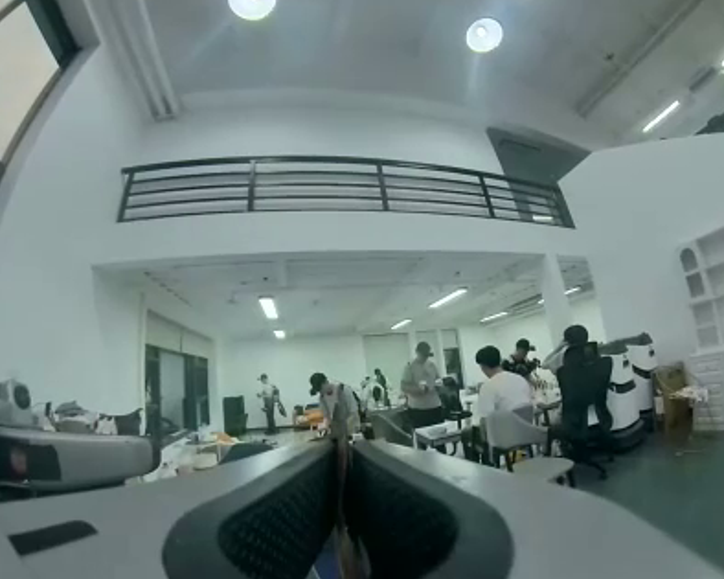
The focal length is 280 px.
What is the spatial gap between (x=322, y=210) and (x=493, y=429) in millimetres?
2692

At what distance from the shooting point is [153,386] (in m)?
3.855

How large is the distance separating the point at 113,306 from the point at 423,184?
4.466 m

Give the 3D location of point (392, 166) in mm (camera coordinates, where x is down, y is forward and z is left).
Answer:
(-1735, 3778, -437)

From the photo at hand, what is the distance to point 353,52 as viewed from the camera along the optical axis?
3.969 m

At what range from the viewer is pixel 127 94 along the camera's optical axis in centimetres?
275.1

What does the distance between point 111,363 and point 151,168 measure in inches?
102.17

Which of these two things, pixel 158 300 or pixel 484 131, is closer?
pixel 158 300

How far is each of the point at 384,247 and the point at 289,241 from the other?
105.7 centimetres

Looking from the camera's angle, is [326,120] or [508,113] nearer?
[326,120]

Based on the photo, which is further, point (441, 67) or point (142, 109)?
point (441, 67)

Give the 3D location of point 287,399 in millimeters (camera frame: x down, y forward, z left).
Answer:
(2769, 6527, 1853)

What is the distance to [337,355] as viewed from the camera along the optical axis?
7121 millimetres

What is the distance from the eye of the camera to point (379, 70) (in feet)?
13.349

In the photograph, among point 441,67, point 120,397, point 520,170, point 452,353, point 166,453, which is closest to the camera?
point 120,397

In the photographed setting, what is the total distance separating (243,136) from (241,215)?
5.460 ft

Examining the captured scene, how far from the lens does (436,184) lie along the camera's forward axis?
392.3 cm

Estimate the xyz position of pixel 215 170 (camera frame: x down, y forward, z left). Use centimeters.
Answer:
(-159.4, 324.7, 188.9)

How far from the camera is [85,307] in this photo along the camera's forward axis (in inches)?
87.48

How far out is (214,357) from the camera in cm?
642.8

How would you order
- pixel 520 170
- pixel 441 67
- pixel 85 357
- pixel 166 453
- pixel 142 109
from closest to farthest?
pixel 85 357 → pixel 142 109 → pixel 166 453 → pixel 441 67 → pixel 520 170

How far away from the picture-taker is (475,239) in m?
3.460

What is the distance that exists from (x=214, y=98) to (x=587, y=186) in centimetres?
603.1
